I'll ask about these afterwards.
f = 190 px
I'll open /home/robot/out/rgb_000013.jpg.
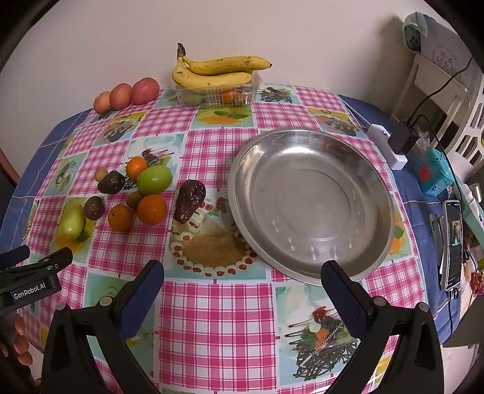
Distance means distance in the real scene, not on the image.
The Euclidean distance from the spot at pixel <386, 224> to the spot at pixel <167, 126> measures 15.8 in.
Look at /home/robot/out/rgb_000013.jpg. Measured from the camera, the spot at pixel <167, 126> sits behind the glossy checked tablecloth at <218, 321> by 5.9 in.
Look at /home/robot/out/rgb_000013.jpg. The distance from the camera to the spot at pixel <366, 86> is 15.4 in.
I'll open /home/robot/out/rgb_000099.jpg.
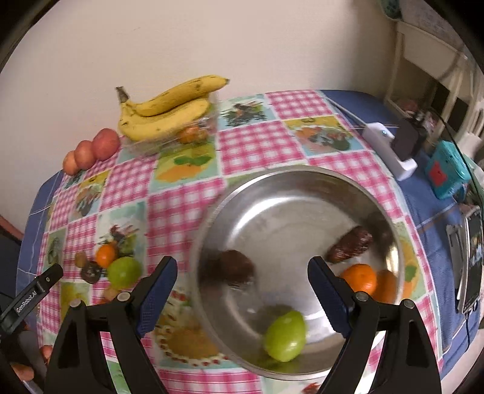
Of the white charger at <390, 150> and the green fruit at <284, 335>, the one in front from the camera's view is the green fruit.
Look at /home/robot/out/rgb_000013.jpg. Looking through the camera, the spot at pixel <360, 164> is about 9.7 in away.
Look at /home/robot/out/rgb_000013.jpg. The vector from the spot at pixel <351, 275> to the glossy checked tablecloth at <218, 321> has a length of 5.8 in.
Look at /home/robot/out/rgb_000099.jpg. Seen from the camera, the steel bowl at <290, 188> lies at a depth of 8.8 in.
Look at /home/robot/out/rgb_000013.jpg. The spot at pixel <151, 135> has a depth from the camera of 11.9 in.
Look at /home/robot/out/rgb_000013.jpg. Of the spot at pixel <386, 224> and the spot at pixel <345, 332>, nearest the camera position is the spot at pixel <345, 332>.
